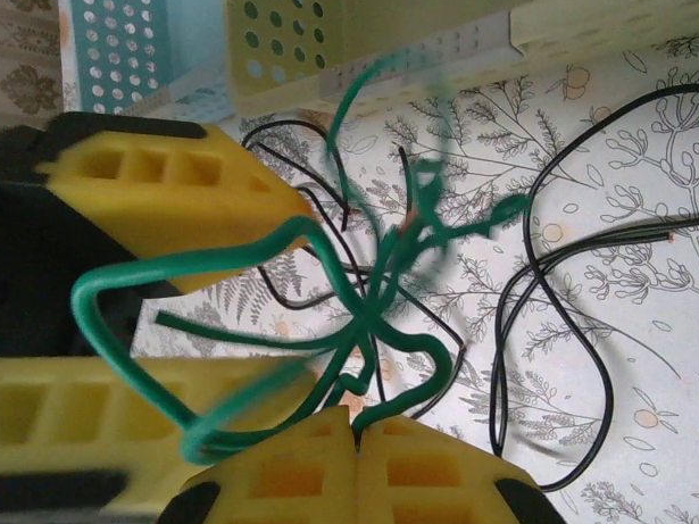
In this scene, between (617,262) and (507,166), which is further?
(507,166)

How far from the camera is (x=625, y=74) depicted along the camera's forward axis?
0.598 ft

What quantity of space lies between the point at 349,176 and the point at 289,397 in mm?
212

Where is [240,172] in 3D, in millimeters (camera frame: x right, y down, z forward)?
(-27, -22, 108)

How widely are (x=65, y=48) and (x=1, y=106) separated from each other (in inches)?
5.35

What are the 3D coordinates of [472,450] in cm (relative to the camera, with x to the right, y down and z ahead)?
(2.0, 3.0, 7.1)

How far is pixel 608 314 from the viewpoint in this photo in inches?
7.69

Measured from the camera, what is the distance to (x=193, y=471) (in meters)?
0.08

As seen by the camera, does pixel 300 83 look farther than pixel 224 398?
Yes

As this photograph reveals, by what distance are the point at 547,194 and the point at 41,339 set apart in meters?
0.20

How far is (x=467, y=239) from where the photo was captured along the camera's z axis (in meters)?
0.24

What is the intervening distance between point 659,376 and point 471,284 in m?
0.09

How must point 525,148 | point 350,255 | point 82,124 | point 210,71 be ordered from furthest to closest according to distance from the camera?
point 350,255 > point 210,71 > point 525,148 > point 82,124

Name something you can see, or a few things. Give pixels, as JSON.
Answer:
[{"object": "thin green cable", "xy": [371, 318]}]

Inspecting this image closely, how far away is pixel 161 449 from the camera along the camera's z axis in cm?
7.7

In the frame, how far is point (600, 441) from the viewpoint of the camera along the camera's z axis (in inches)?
7.78

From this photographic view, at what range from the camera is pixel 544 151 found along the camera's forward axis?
20.6 centimetres

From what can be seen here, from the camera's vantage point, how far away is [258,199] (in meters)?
0.10
